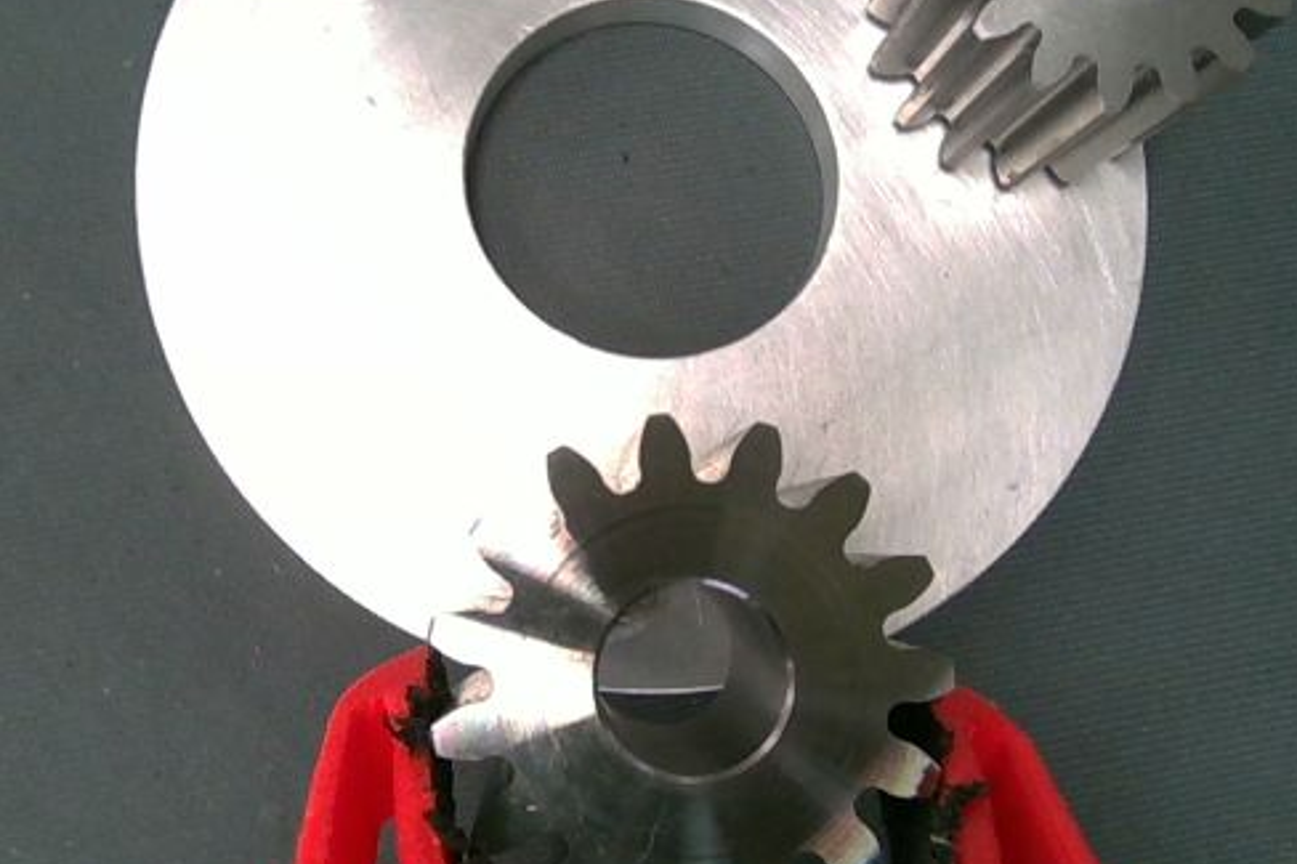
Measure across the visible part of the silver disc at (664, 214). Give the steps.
True size ≈ 13.1 cm
Endpoints: (142, 214), (1144, 214)
Apparent size = 1144 - 142 = 1002 px
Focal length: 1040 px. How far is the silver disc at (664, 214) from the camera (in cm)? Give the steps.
Depth = focal length · true size / apparent size = 1040 · 13.1 / 1002 = 13.6 cm
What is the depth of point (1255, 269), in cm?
14.4
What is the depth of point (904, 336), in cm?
13.4
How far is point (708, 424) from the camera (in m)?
0.13
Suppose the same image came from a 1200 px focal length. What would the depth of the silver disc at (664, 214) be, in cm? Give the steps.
Depth = focal length · true size / apparent size = 1200 · 13.1 / 1002 = 15.7 cm
